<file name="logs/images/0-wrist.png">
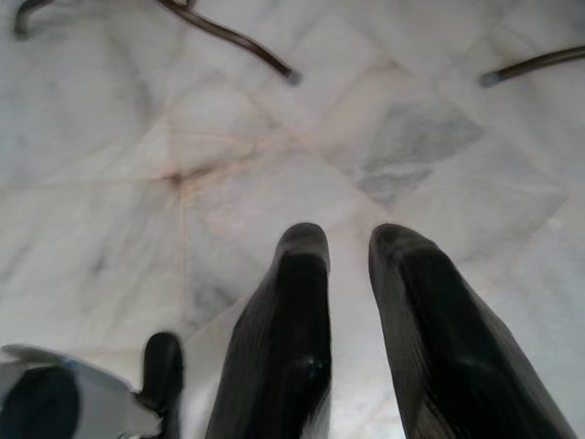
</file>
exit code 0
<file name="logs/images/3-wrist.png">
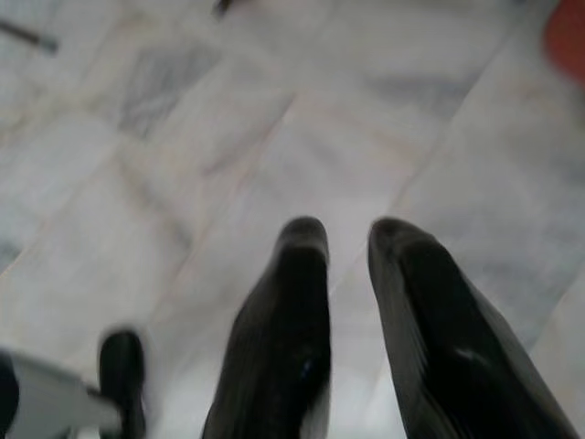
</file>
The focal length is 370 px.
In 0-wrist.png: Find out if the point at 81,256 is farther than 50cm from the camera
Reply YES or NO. YES
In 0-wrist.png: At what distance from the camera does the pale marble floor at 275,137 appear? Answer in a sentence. From the lens, the pale marble floor at 275,137 is about 73cm away.
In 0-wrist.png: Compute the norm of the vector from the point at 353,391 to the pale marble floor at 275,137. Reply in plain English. Straight-line distance, the point at 353,391 to the pale marble floor at 275,137: 47cm.
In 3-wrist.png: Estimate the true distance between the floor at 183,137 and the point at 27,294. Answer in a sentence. The distance of the floor at 183,137 from the point at 27,294 is about 41cm.
